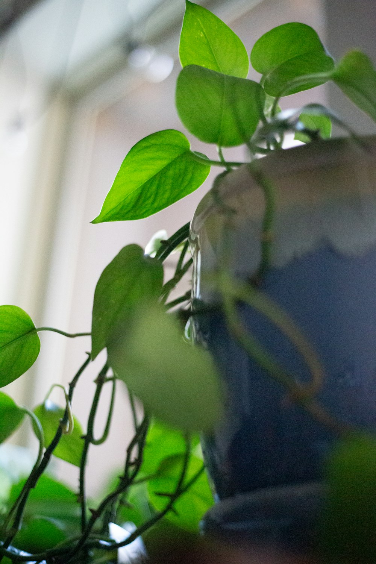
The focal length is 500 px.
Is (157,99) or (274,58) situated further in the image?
(157,99)

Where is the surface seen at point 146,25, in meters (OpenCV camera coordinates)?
(-0.13, -0.78, 1.51)

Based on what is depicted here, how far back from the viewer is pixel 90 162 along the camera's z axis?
166cm

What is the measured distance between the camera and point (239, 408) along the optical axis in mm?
225

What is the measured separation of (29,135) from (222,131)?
149 cm

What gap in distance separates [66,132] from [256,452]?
5.52 feet

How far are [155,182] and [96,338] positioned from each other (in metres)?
0.11

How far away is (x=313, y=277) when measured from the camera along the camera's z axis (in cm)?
22

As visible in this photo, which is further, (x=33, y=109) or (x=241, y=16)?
(x=33, y=109)

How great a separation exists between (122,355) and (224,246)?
75 millimetres

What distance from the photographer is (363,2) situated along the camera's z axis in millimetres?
846

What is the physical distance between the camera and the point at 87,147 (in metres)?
1.66

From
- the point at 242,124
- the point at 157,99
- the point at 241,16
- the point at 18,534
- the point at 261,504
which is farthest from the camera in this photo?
the point at 157,99

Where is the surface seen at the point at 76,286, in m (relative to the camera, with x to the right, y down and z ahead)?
(-0.35, 0.01, 1.54)

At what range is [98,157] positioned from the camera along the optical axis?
164cm

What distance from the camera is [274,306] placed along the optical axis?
0.22 metres

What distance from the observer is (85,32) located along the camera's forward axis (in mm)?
1546

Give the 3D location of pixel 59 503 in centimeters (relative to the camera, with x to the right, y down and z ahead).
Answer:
(-13, 23, 51)

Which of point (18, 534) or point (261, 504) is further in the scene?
point (18, 534)

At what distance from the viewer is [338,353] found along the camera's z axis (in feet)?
0.69

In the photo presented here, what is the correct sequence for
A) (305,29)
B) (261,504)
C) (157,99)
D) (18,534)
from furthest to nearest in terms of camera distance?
(157,99) → (18,534) → (305,29) → (261,504)

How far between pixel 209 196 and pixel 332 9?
2.65 feet

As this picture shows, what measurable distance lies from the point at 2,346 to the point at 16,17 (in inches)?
58.8
